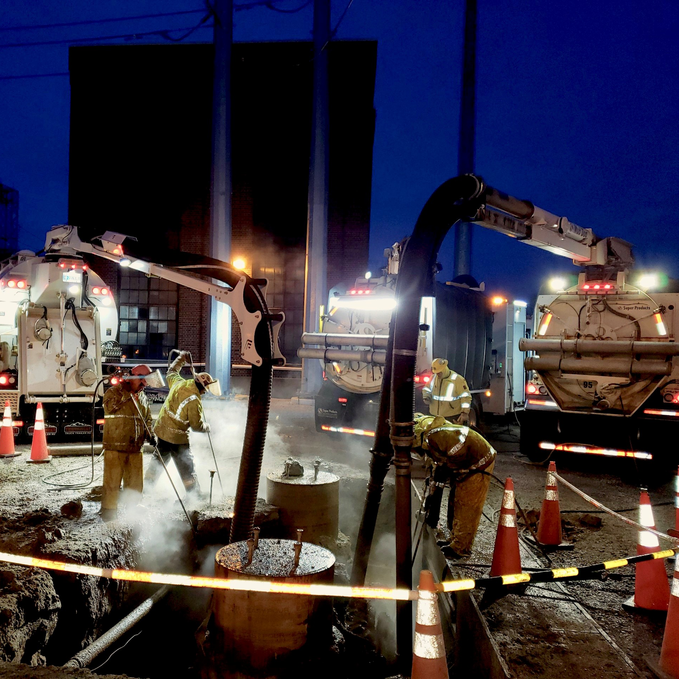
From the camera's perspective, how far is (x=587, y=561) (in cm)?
509

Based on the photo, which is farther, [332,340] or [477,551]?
[332,340]

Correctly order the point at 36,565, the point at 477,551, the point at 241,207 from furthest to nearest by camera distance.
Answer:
the point at 241,207 → the point at 477,551 → the point at 36,565

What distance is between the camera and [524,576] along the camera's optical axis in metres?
3.44

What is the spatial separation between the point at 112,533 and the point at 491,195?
489 cm

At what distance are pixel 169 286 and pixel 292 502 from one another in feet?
53.0

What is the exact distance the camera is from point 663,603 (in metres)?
4.09

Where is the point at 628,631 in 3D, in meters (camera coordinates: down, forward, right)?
(2.06, 3.86, 2.04)

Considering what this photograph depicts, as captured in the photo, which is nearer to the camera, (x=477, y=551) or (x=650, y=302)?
(x=477, y=551)

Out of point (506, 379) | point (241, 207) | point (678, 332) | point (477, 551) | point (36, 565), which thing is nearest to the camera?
point (36, 565)

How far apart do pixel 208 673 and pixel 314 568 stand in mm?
1042

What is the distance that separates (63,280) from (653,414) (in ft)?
32.2

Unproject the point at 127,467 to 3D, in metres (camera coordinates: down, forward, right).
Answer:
(1.51, 6.44, -2.50)

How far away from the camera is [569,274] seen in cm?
960

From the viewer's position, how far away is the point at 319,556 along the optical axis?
4215 mm

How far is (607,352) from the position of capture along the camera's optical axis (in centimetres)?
822

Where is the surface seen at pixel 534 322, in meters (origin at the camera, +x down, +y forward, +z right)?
(-0.29, 9.44, 3.35)

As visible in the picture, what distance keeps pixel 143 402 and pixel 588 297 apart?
22.8ft

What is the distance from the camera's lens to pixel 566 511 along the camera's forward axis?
6605 millimetres

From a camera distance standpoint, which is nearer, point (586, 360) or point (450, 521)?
point (450, 521)

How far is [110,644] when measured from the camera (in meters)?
4.17

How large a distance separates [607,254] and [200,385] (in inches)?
260

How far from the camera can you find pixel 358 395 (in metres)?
9.98
